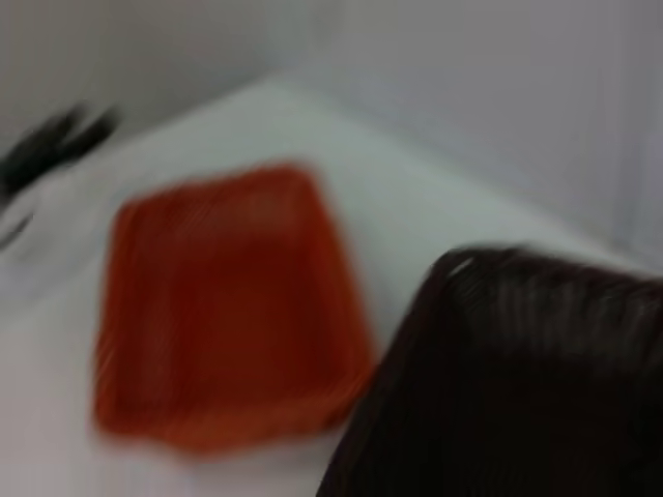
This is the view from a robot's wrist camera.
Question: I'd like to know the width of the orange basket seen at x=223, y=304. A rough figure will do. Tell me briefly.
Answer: I'd say 8 inches.

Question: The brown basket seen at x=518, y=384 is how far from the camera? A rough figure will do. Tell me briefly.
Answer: It's roughly 20 inches from the lens.

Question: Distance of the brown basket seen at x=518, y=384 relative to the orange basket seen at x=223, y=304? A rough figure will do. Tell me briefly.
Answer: Estimated: 11 inches.

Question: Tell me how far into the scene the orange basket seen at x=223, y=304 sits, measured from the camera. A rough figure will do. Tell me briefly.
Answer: Looks like 24 inches.

